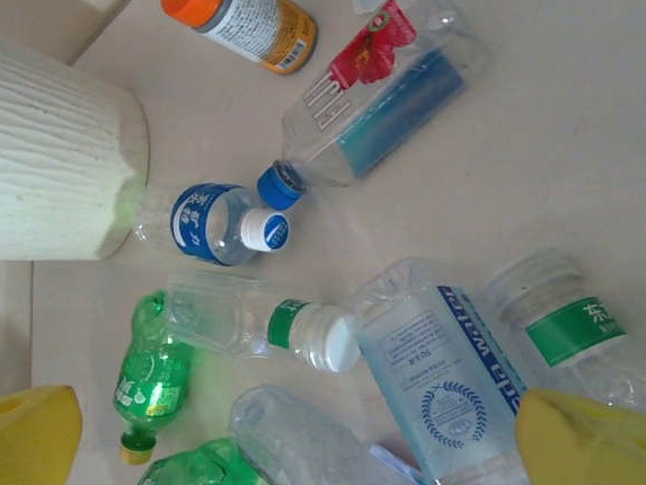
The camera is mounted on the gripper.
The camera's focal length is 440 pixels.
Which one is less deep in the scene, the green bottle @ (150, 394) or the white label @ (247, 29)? Checking the green bottle @ (150, 394) against the white label @ (247, 29), the one with less depth is the white label.
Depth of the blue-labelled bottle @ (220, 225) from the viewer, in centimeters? The range from the camera to the blue-labelled bottle @ (220, 225) is 32 cm.
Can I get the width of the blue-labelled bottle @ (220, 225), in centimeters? The span of the blue-labelled bottle @ (220, 225) from edge to edge is 6 cm.
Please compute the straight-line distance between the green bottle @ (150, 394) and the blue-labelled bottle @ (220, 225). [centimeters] The green bottle @ (150, 394) and the blue-labelled bottle @ (220, 225) sit about 16 cm from each other.
